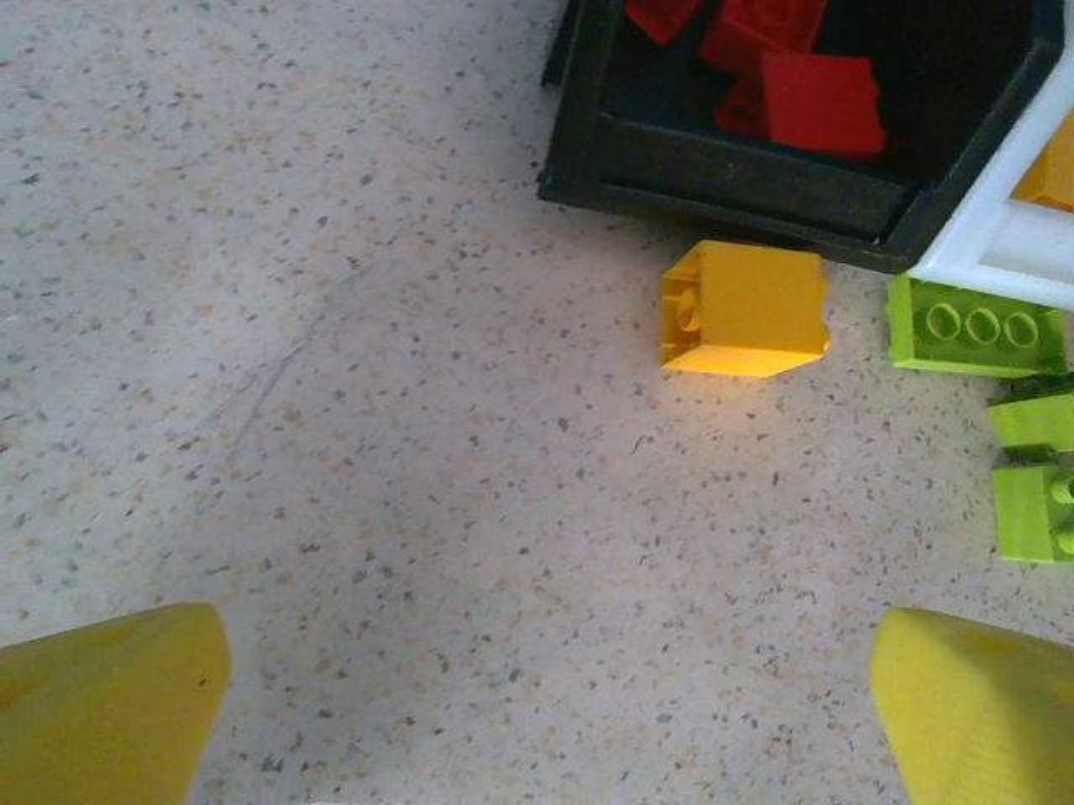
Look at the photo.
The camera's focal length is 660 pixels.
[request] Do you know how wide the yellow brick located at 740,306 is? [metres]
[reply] 0.048 metres
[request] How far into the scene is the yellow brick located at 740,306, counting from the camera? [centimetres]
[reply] 18.5 centimetres
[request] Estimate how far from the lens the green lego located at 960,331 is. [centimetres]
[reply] 22.4 centimetres
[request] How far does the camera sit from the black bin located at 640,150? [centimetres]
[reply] 17.8 centimetres
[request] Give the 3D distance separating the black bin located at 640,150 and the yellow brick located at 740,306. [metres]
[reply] 0.052 metres
